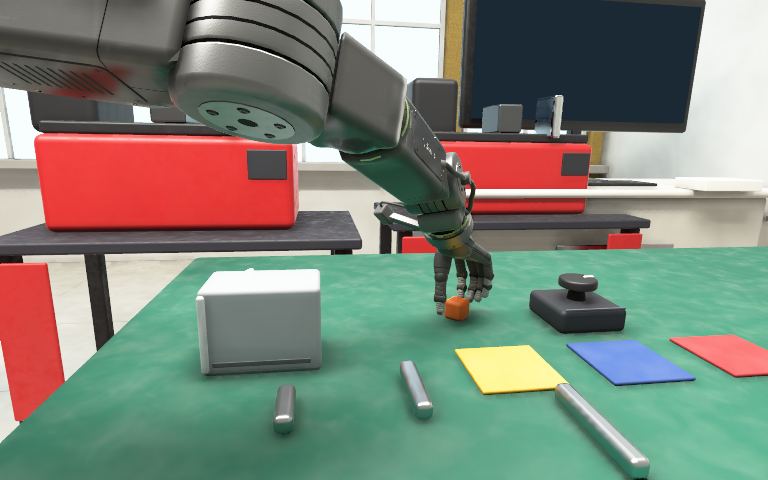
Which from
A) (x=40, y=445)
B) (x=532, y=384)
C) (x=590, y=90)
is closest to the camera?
(x=40, y=445)

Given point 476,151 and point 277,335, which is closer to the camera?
point 277,335

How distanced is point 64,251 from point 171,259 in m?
2.606

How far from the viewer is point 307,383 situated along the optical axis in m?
0.477

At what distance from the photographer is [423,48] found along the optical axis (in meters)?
3.656

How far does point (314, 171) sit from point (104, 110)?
235.3 cm

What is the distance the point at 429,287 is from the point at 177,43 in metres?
0.630

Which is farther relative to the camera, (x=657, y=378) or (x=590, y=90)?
(x=590, y=90)

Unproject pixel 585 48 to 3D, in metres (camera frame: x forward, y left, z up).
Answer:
(2.223, -1.015, 0.965)

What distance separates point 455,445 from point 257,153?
1274 mm

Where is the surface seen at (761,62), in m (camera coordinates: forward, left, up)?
(2.573, -2.201, 1.035)

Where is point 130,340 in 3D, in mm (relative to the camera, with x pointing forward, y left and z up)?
(572, 329, -130)

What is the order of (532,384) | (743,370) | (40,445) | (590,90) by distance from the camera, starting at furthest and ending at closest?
(590,90) > (743,370) > (532,384) > (40,445)

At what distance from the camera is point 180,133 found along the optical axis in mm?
1442

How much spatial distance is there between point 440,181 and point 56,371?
1.510 metres

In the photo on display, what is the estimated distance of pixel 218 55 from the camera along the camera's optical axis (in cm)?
22.8

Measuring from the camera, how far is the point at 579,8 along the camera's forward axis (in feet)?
7.140

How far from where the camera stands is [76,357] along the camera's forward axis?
81.69 inches

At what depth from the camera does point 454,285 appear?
0.818 m

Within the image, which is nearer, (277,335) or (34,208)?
(277,335)

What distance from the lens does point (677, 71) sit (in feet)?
7.609

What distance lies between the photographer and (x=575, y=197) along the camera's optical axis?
198.2cm

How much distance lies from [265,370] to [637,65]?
8.286 ft
